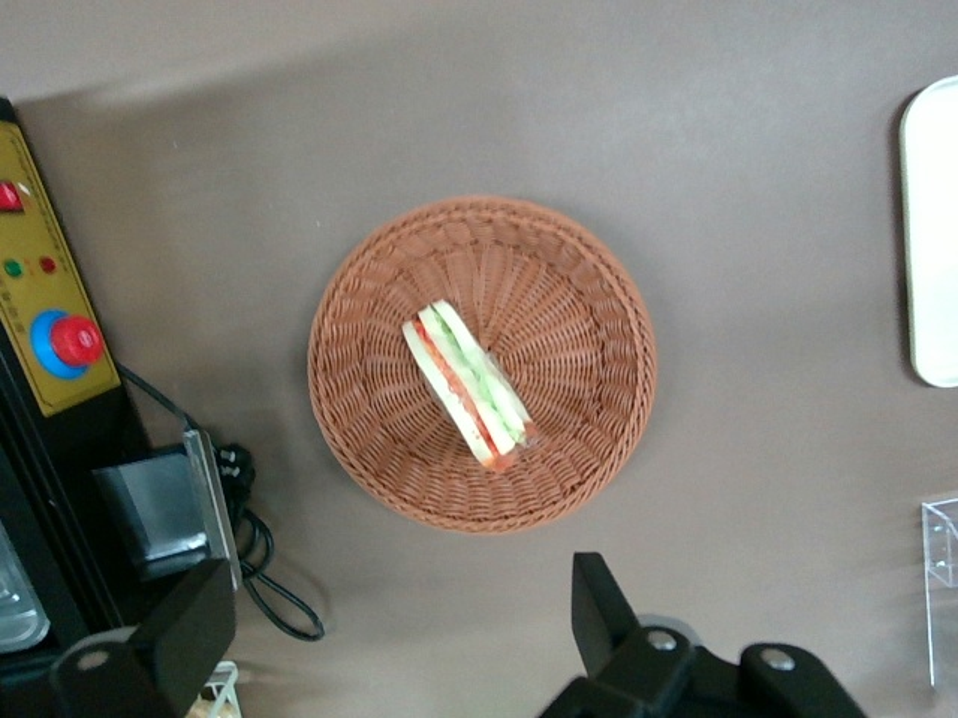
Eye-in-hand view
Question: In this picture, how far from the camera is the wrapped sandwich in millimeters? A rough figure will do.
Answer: Approx. 453 mm

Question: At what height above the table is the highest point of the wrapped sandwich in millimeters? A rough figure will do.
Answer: Approx. 125 mm

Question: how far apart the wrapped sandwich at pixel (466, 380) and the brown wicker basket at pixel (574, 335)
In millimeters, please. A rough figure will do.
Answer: Approx. 124 mm

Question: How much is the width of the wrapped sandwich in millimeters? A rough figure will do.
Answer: Approx. 53 mm

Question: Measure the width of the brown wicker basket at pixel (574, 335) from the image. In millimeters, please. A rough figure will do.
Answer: Approx. 290 mm

